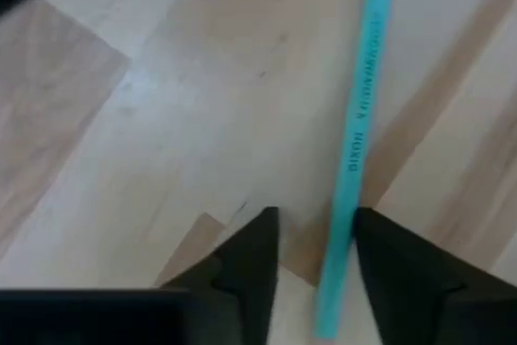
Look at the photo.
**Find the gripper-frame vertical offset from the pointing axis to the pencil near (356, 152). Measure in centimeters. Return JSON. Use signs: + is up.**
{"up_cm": 2.6}

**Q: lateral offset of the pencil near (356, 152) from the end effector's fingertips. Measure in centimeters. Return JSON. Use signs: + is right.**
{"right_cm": 0.8}

